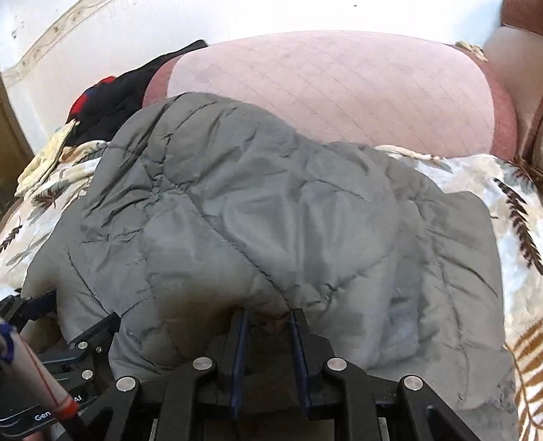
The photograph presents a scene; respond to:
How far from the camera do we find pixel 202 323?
0.345 ft

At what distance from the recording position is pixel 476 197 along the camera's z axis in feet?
0.591

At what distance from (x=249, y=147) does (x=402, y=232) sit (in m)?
0.129

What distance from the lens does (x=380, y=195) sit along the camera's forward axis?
153 millimetres

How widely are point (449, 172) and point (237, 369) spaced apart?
423 mm

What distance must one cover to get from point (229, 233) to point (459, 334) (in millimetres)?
153

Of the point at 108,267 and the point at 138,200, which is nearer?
the point at 108,267

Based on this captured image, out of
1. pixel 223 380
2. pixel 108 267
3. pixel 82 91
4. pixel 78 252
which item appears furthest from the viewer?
pixel 82 91

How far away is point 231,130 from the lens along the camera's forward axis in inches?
6.83

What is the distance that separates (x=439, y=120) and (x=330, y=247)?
0.401m

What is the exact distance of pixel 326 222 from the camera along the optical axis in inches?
5.41

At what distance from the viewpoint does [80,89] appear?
667mm

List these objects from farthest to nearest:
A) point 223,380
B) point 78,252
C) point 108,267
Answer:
1. point 78,252
2. point 108,267
3. point 223,380

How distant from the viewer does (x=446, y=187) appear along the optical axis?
0.305 metres

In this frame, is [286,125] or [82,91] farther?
[82,91]

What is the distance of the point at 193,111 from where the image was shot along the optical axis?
17.8cm

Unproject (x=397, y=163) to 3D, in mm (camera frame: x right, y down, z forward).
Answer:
(138, -66, 251)

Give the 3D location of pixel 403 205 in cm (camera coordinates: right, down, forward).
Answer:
(11.4, -1.5, 19.8)

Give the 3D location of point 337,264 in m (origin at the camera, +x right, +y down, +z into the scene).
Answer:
(0.034, 0.022, 0.126)

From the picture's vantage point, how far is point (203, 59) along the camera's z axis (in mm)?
420

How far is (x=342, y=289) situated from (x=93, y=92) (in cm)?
87.8

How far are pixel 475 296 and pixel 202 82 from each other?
0.497 m
